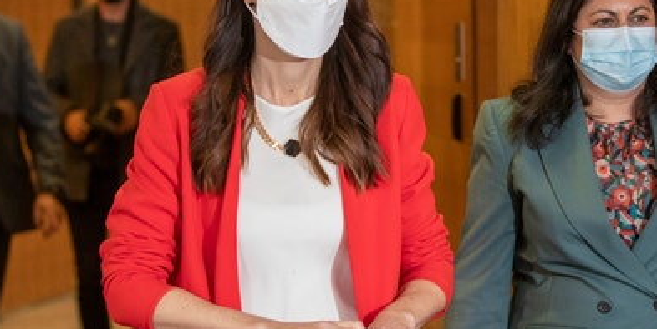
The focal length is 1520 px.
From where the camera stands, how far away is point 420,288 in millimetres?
2560

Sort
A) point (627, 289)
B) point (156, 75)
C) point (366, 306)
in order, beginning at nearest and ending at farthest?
point (366, 306) < point (627, 289) < point (156, 75)

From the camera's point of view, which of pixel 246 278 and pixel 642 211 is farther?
pixel 642 211

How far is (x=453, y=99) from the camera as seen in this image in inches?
258

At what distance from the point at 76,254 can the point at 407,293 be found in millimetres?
3128

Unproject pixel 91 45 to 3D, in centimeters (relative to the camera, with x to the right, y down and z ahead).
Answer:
(-84, -42, 543)

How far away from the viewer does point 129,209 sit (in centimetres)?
256

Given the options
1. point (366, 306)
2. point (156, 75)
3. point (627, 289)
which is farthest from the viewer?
point (156, 75)

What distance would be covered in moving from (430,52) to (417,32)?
15 cm

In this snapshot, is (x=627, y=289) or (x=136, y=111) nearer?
(x=627, y=289)

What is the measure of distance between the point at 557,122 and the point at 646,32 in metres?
0.29

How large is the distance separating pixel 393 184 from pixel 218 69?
1.23 feet

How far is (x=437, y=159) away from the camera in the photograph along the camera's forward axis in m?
6.83

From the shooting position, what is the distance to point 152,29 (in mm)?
5459

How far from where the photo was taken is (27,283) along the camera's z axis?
568 cm

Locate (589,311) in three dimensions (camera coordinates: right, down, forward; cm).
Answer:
(56, 31, 324)

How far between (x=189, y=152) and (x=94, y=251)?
9.92ft

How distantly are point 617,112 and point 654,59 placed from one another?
0.15m

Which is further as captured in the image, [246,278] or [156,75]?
[156,75]

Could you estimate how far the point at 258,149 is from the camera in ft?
8.58

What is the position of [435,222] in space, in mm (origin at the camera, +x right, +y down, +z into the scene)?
(187, 102, 2657)

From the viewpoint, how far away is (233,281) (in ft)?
8.33

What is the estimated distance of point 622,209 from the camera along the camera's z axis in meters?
3.29
